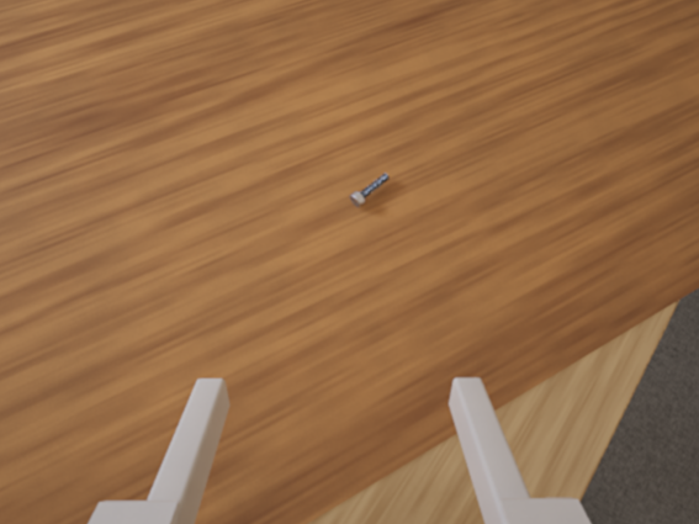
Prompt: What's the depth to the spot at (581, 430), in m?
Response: Roughly 0.208 metres.

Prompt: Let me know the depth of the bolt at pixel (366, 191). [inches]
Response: I'd say 9.2 inches.

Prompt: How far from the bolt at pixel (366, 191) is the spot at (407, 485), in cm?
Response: roughly 15.5 centimetres

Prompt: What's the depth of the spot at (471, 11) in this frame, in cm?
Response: Close to 29.5 centimetres.

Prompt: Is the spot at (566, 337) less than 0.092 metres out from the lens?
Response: no

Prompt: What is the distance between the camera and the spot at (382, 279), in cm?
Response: I'd say 22.4 centimetres.

